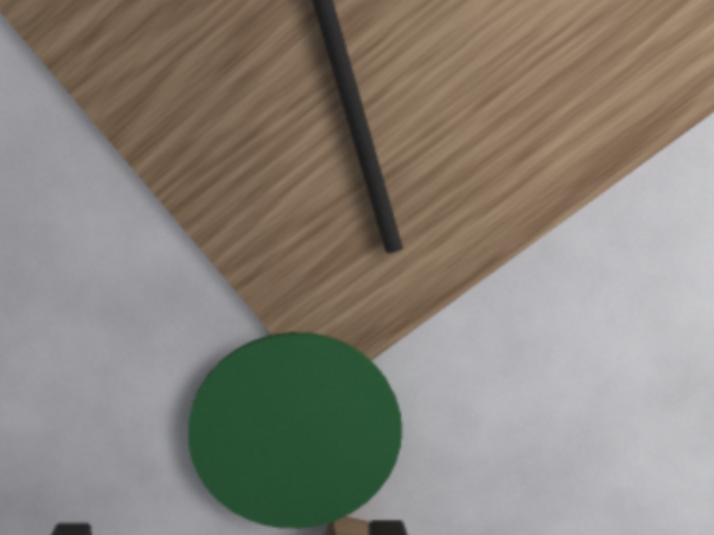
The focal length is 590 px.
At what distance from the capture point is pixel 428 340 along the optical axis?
25.0 cm

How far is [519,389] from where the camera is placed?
0.860 ft

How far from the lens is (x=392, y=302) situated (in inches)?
9.51

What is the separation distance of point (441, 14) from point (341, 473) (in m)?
0.184

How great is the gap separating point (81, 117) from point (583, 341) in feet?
0.718

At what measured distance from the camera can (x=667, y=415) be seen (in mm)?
276

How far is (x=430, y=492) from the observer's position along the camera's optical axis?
0.268m

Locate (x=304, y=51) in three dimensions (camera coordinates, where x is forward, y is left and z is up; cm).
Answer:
(21.4, 1.9, 7.7)

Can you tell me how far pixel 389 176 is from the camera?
0.753 ft

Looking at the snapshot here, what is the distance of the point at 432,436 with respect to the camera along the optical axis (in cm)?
26.1

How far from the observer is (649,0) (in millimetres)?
230

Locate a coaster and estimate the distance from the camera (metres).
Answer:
(294,430), 0.244 metres

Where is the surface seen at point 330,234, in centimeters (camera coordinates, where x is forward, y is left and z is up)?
(23.1, 1.1, 1.3)

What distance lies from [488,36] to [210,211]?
0.120m
